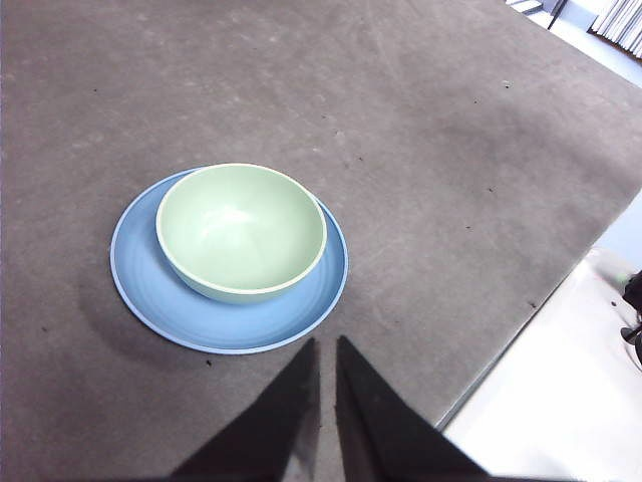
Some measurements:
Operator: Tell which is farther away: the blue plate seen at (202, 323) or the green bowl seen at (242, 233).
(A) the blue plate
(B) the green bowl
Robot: (B) the green bowl
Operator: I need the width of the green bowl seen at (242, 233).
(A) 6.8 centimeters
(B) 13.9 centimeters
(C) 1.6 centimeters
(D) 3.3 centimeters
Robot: (B) 13.9 centimeters
